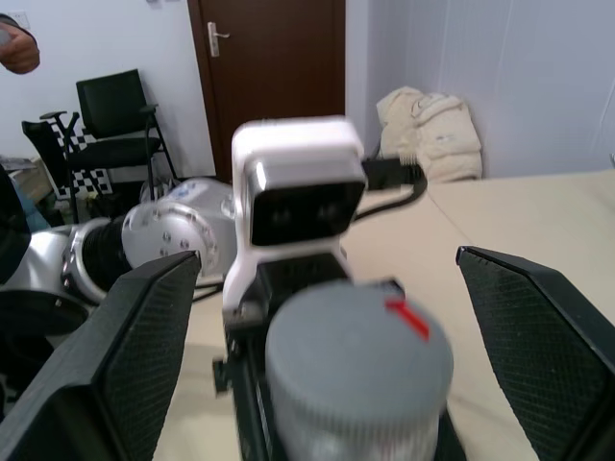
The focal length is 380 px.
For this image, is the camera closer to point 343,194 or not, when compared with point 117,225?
Yes
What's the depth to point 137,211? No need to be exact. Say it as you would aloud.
Two hundred sixty-five millimetres
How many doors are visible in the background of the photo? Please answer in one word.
One
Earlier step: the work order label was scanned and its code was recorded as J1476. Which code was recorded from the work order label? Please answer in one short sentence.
The recorded code was J1476.
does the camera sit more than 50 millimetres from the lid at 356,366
Yes
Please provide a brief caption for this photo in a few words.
Robotic equipment at a pale work surface
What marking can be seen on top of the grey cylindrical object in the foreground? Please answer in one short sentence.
There is a red stripe near the edge of its top.
